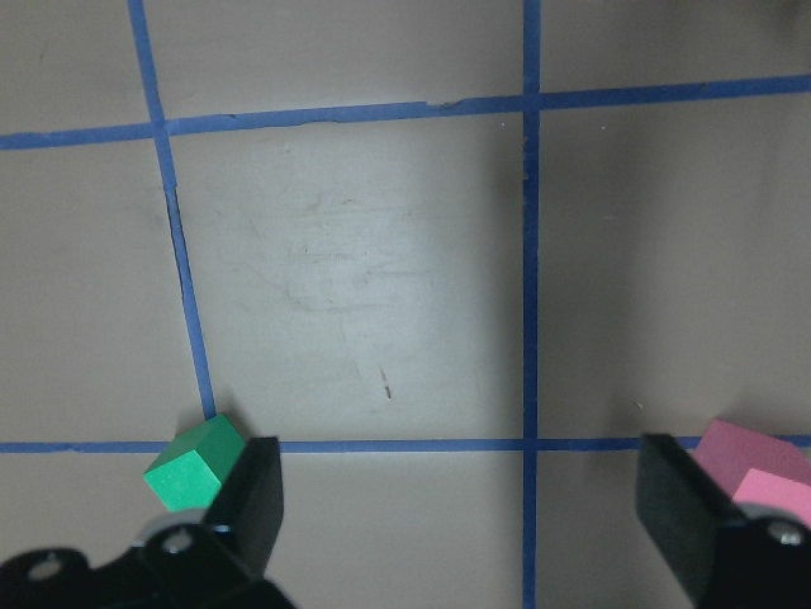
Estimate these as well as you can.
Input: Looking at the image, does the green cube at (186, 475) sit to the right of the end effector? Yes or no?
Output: no
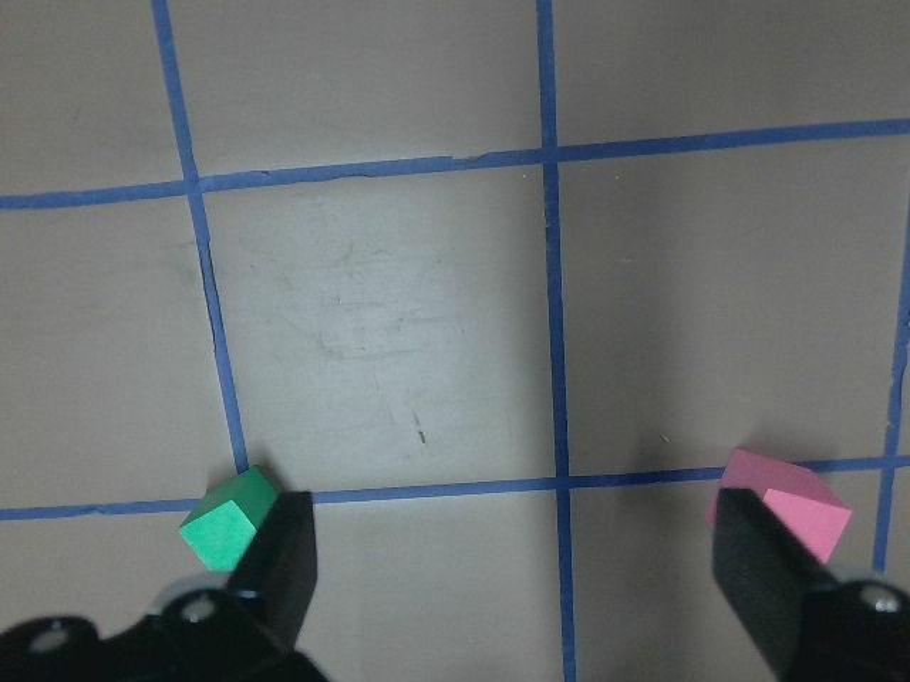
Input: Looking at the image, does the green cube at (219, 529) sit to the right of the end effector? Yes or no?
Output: no
